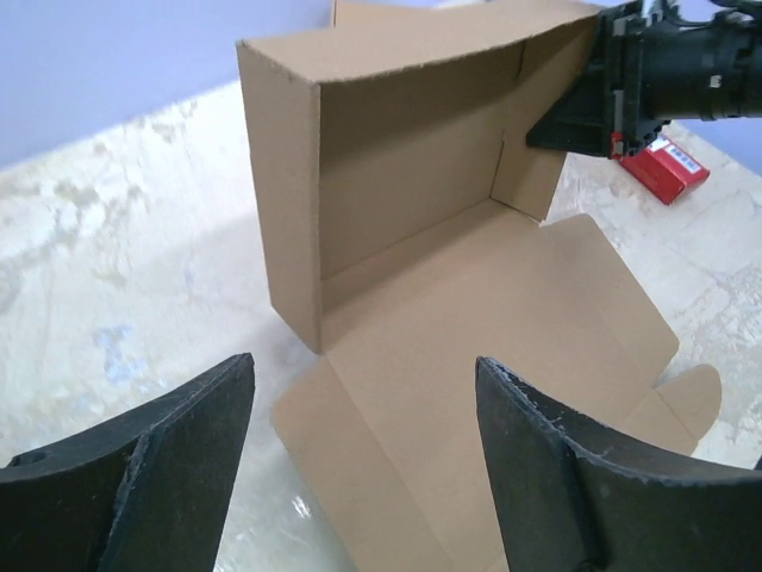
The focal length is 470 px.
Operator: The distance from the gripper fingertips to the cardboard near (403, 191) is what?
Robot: 23.3 centimeters
